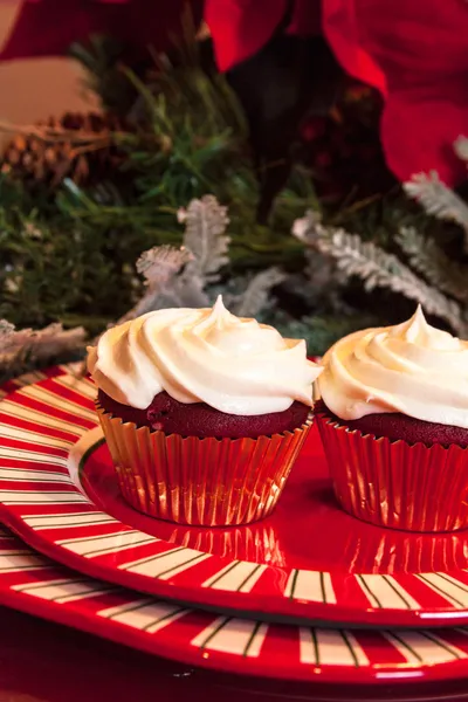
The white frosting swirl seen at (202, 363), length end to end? 2.9 inches
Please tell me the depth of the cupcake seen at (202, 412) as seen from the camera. 16.1 inches
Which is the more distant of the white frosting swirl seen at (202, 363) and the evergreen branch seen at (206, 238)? the evergreen branch
